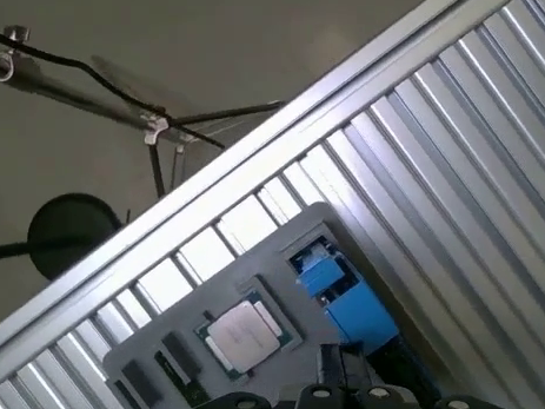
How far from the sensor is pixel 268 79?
3.810 feet

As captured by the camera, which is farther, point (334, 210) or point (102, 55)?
point (102, 55)

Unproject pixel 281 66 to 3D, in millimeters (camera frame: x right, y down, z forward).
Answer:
(25, -338, 1160)

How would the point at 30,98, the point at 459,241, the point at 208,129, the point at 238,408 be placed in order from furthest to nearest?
the point at 30,98 → the point at 208,129 → the point at 459,241 → the point at 238,408

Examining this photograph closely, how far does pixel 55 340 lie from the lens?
35.8 centimetres

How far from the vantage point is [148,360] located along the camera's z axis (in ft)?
1.122

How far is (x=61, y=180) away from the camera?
1.196m

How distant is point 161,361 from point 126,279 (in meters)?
0.069

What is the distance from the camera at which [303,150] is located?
0.345 m

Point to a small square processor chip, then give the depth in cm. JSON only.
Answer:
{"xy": [244, 336], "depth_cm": 32.5}

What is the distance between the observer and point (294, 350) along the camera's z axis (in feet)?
1.102

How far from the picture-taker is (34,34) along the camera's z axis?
1.217 meters

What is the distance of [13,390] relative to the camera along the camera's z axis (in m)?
0.360

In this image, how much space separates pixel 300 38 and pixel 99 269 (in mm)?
944

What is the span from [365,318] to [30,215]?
1.203 m

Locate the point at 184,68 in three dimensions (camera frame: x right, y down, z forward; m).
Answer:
(-0.217, -0.335, 1.179)

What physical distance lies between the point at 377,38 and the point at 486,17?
0.272 feet

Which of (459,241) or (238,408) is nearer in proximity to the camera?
(238,408)
